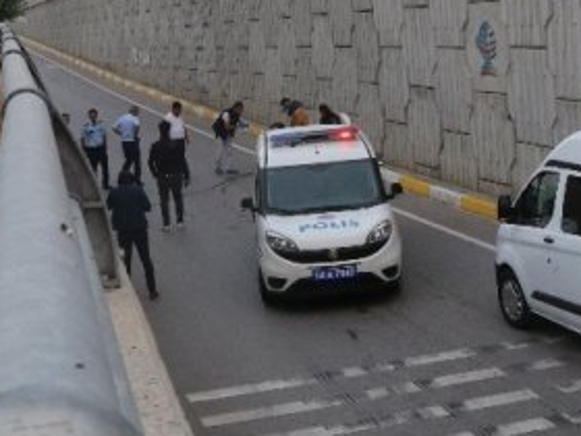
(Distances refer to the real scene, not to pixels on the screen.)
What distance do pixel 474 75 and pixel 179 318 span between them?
9051 millimetres

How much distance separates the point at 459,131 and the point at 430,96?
1.53 m

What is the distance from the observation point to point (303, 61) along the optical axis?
3179 centimetres

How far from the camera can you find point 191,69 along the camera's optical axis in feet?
149

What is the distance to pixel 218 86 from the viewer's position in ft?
135

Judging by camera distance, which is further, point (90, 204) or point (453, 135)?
point (453, 135)

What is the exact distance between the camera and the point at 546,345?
1238 cm

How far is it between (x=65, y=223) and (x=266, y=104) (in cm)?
3184

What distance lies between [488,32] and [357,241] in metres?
7.70

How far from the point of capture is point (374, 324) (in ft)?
45.5

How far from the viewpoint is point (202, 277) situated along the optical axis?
16892 mm

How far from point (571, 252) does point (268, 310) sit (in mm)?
4441

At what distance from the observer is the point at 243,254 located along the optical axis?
18.2m

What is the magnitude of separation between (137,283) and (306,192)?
2.73 metres

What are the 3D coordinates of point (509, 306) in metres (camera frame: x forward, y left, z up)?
(13.16, -2.37, -0.95)

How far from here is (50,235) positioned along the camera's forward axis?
11.1 feet

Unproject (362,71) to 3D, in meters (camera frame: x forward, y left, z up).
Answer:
(27.53, -1.61, 3.27)

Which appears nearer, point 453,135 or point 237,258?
point 237,258

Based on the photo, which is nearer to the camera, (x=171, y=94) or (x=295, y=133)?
(x=295, y=133)

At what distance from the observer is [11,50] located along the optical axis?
49.1 feet

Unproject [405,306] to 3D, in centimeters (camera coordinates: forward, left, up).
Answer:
(1461, -137, -105)

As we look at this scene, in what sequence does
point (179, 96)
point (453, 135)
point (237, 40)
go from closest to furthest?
point (453, 135) < point (237, 40) < point (179, 96)

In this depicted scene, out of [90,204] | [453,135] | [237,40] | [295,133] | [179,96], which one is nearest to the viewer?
[90,204]
